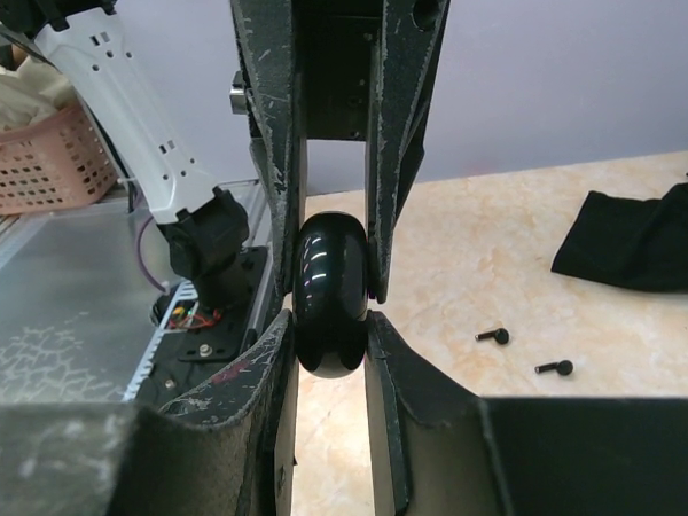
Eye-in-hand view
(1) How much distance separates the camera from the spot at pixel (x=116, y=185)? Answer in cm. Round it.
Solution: Maybe 89 cm.
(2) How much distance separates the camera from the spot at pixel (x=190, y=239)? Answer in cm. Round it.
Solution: Maybe 46 cm.
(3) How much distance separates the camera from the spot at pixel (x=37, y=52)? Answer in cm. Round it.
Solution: Maybe 40 cm.
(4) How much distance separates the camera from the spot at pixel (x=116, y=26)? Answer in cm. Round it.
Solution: Maybe 40 cm.
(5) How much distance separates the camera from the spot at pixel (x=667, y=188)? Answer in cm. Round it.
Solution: Maybe 60 cm.
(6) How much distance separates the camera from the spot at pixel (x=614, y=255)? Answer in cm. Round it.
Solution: Maybe 50 cm.
